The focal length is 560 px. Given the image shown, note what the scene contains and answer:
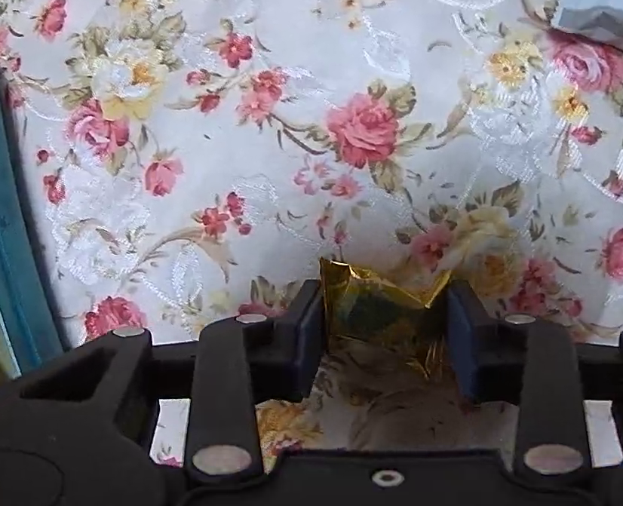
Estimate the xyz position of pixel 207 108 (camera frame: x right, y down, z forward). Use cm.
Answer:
(-3.6, -4.8, 18.5)

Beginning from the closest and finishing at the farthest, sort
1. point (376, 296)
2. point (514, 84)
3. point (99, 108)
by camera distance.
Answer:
1. point (376, 296)
2. point (514, 84)
3. point (99, 108)

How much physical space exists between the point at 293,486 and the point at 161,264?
138mm

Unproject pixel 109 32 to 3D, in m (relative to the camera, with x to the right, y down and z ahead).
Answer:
(-0.078, -0.078, 0.189)

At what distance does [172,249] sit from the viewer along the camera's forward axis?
7.43 inches

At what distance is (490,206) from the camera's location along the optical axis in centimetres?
17.4

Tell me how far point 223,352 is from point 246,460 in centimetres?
2.8

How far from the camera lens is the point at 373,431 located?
0.592 ft

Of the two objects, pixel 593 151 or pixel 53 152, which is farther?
pixel 53 152

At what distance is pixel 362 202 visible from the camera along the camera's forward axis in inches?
7.02

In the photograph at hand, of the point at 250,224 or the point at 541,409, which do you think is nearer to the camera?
the point at 541,409

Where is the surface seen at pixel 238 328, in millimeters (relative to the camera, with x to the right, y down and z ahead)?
(-13, 14, 103)

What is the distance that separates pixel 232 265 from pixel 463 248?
0.075 metres

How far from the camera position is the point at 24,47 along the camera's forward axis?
195 millimetres

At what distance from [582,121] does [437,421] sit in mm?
111

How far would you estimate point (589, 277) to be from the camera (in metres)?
0.170

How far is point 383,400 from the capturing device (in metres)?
0.180

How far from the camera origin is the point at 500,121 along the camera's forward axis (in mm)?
170

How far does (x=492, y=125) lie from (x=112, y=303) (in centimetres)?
14.4

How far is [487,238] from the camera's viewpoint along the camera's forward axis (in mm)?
174

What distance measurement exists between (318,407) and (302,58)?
11.5 centimetres

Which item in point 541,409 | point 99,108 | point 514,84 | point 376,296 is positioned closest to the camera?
point 541,409

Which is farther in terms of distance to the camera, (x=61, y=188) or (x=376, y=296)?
(x=61, y=188)
